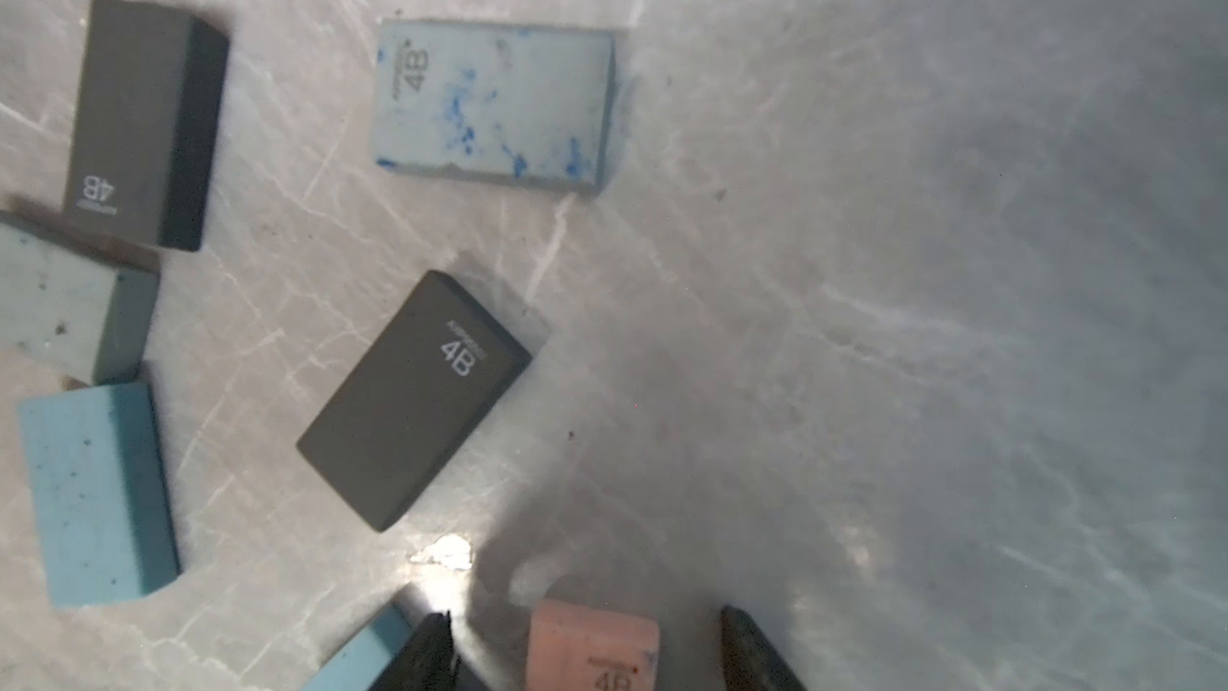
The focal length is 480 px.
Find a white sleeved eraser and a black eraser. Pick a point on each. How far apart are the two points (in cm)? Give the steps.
White sleeved eraser: at (492, 99), depth ≈ 8.9 cm
Black eraser: at (444, 360), depth ≈ 9.3 cm
Offset in the image plane ≈ 4.6 cm
Depth offset = 9.3 − 8.9 = 0.4 cm
Straight-line distance = √(offset in the image plane² + depth offset²) = √(4.6² + 0.4²) = 4.6 cm
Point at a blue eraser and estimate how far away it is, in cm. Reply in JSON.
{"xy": [89, 438], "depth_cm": 10.5}
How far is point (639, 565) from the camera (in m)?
0.100
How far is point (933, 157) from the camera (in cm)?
8.8
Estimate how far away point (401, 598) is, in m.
0.107
